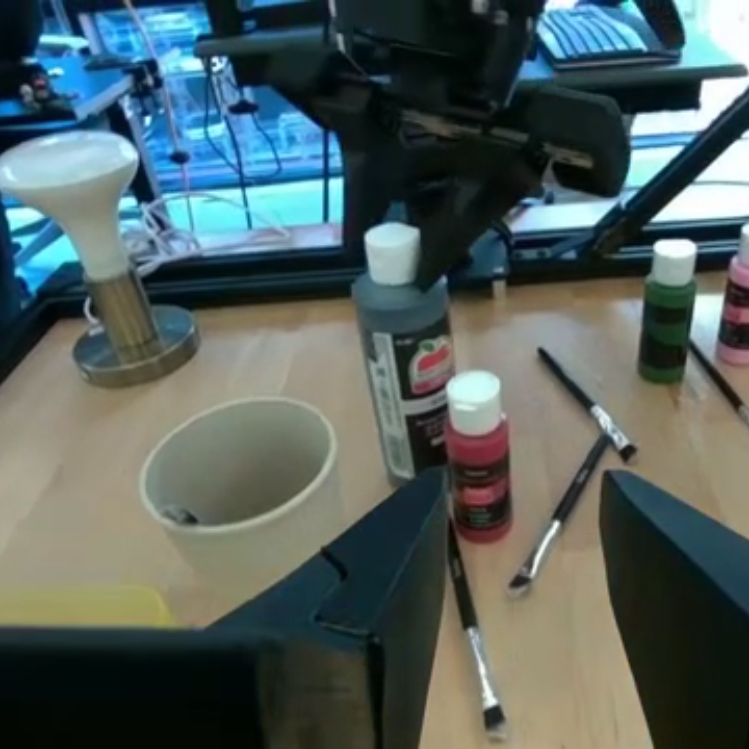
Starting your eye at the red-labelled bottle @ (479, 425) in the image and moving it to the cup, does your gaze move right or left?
left
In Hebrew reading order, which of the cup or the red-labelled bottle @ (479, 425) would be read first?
the red-labelled bottle
